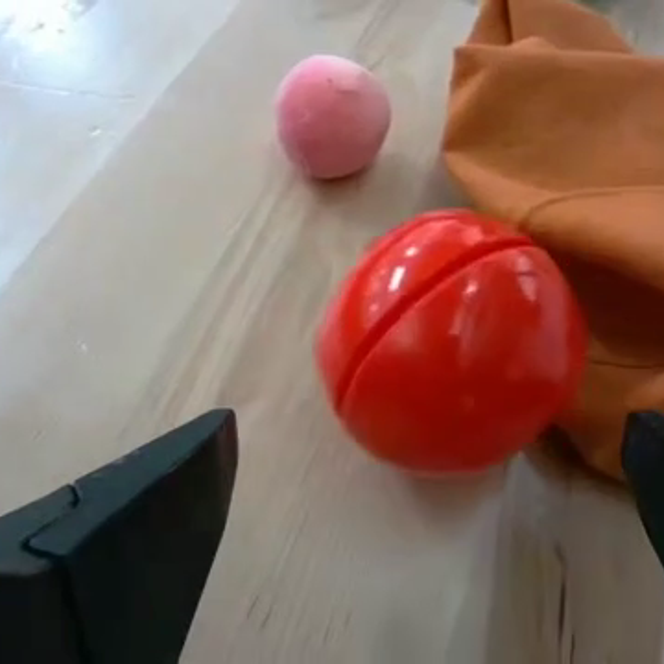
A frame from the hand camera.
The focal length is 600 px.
fingertip aim correction toward the pink ball at x=332, y=115:
Left 0.026 m, then up 0.057 m
the red tomato-like ball at x=450, y=342 vertical displacement from TCP boresight, wrist camera:
Up 0.019 m
